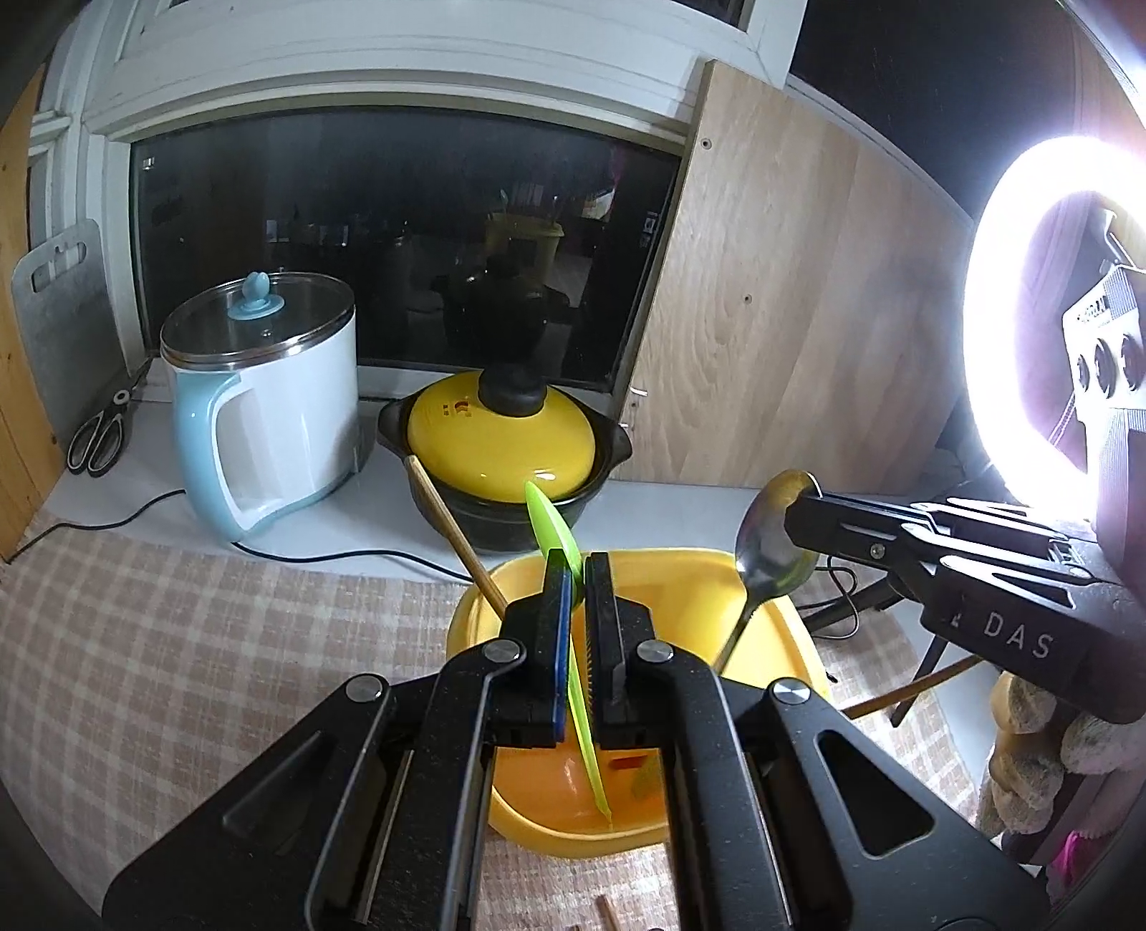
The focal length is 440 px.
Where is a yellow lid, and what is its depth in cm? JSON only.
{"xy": [479, 450], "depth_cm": 28.6}
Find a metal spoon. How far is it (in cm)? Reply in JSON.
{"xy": [766, 538], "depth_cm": 15.0}
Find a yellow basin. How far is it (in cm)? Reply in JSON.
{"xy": [543, 806], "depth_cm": 18.7}
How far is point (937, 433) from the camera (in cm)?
51.8
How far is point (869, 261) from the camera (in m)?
0.35
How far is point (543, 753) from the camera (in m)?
0.21
